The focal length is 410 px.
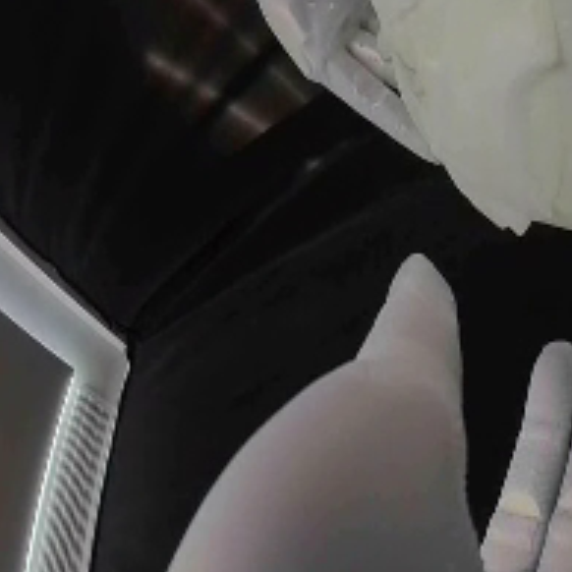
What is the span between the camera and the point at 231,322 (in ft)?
3.455

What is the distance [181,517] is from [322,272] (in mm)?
548

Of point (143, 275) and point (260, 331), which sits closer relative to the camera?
point (260, 331)

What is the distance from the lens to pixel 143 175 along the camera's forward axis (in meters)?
1.138

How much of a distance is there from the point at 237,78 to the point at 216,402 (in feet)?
2.063

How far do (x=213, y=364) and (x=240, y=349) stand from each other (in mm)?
98

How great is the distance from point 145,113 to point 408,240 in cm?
73.4

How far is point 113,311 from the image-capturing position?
1.375 metres

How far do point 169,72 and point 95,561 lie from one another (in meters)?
1.091

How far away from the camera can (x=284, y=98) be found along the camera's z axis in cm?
102.1

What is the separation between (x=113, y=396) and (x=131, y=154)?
2.057ft

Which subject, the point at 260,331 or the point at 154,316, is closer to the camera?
the point at 260,331

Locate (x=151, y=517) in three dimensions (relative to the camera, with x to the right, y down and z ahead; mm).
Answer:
(-370, 440, 957)

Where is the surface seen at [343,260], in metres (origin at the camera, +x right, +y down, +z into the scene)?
(0.119, -0.043, 0.861)

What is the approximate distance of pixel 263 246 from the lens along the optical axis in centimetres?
108.3

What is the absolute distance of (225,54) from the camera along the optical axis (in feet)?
3.231

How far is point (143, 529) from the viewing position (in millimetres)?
964

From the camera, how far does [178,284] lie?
4.243 feet

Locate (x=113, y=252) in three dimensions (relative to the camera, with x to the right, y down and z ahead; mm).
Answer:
(-537, -104, 1259)

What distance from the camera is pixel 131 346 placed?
1.429 m
